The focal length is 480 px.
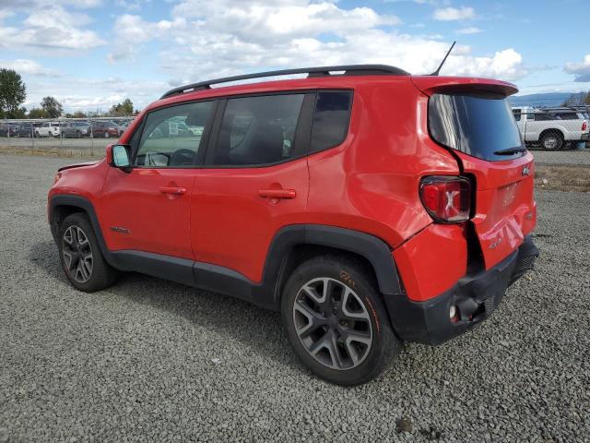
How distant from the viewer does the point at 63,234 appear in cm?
467

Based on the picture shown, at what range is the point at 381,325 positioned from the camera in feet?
8.66

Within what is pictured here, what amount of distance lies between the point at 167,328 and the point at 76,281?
1375 mm

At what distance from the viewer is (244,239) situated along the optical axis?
10.4 ft

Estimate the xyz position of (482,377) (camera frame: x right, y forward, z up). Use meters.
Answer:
(1.13, 2.93, -0.94)

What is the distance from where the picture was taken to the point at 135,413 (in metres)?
2.67

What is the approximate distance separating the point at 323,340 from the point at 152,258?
1.67m

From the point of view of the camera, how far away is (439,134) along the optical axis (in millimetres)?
2562

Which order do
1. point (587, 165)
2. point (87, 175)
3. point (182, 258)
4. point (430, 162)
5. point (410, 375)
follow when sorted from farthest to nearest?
point (587, 165) > point (87, 175) > point (182, 258) > point (410, 375) > point (430, 162)

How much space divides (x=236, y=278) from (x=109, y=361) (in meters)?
1.01

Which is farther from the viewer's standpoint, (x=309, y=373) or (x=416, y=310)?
(x=309, y=373)

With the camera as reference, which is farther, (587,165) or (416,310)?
(587,165)

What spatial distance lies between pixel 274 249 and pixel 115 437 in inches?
52.0

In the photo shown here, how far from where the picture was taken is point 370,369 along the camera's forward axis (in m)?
2.74

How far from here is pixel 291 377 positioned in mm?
3004

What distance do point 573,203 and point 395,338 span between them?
7061 millimetres

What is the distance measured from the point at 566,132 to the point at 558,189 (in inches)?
385

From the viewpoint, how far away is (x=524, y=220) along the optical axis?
10.7 ft

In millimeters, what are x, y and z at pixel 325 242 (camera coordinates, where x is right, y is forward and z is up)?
(174, 2727, -117)

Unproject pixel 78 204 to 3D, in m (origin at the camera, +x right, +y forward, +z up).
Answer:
(-1.97, 4.42, 0.16)

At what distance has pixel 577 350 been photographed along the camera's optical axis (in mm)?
3205

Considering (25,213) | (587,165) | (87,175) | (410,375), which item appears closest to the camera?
(410,375)

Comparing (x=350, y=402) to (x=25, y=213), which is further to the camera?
(x=25, y=213)
